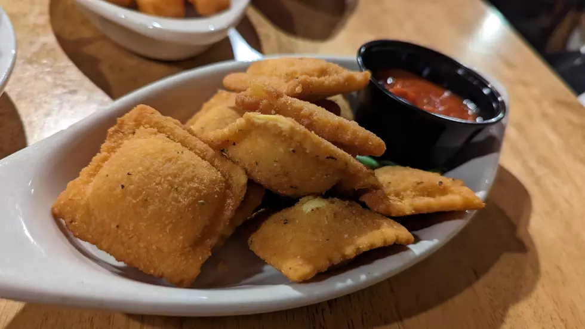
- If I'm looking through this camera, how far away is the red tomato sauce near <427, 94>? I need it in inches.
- Around 10.3 inches.
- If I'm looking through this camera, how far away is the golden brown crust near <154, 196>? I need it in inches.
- Around 7.5 inches.
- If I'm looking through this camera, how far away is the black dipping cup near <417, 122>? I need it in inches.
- Around 9.4 inches.
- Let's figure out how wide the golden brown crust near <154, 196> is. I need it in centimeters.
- I'd say 5.6 centimeters.
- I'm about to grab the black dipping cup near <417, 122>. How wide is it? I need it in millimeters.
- Just about 60 millimeters.
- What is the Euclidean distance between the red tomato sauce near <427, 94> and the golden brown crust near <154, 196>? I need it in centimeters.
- 13.4 centimeters
